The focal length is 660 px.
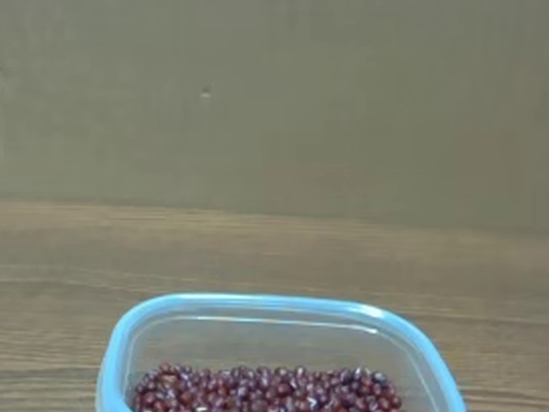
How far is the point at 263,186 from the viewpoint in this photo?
2.070 feet

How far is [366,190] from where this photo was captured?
64.3 centimetres

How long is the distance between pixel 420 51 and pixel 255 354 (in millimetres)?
354

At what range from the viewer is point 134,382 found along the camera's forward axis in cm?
31.3

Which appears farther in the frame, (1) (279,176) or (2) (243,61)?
(1) (279,176)

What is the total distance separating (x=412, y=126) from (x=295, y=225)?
0.140 meters

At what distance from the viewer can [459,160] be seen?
0.641 meters

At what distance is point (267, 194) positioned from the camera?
63.4cm

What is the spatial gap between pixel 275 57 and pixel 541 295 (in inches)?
11.62

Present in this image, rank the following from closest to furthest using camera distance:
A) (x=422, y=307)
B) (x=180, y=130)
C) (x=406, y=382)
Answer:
(x=406, y=382) → (x=422, y=307) → (x=180, y=130)

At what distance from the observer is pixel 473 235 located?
2.115 ft

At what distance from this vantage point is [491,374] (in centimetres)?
43.7

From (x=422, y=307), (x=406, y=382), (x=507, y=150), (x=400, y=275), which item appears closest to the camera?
(x=406, y=382)

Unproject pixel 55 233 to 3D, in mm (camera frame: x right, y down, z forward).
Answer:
(-190, 24, 550)

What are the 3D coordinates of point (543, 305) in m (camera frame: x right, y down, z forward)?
(0.205, 0.078, 0.530)

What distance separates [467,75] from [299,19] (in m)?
0.159

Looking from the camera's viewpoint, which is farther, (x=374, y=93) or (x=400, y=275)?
(x=374, y=93)

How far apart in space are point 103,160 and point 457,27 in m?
0.335

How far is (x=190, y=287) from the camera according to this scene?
1.608ft

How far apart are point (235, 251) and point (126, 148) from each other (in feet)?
0.481

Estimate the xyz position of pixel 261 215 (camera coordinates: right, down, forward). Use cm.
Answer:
(-1.4, 0.9, 63.0)

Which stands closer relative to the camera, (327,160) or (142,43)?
(142,43)

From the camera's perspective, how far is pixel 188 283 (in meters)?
0.496
